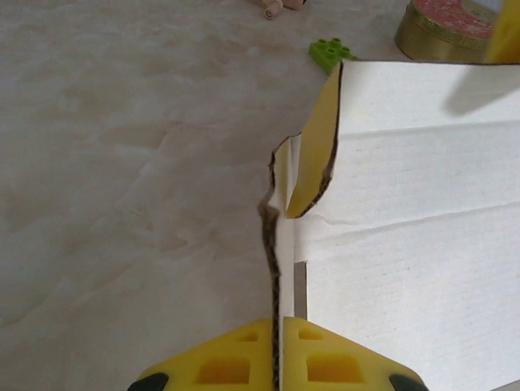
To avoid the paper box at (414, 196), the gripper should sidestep left.
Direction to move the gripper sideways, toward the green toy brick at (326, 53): right.
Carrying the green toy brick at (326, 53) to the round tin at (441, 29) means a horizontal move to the right in the frame.
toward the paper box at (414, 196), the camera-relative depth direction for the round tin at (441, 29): closer
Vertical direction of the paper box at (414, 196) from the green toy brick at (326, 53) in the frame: down
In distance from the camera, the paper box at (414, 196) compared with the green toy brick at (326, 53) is closer.
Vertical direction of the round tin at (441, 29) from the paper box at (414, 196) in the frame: up
